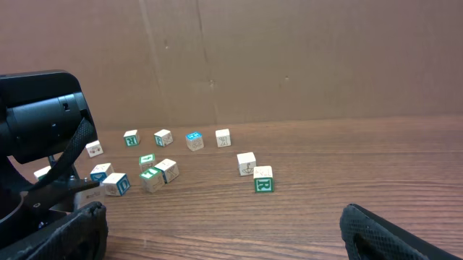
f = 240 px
Pick the one closer to the gripper's fingertips: the blue-marked cube seen at [116, 183] or the teal-lettered cube seen at [264, 183]? Format: JSON
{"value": "teal-lettered cube"}
For the small white-sided wooden cube seen at [247, 158], the stationary target, which direction must the blue-marked cube seen at [116, 183] be moved horizontally in the image? Format: JSON
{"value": "right"}
Will moving the gripper forward by 22 centimeters overshoot the small white-sided wooden cube seen at [247, 158] at the fingertips? Format: JSON
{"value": false}
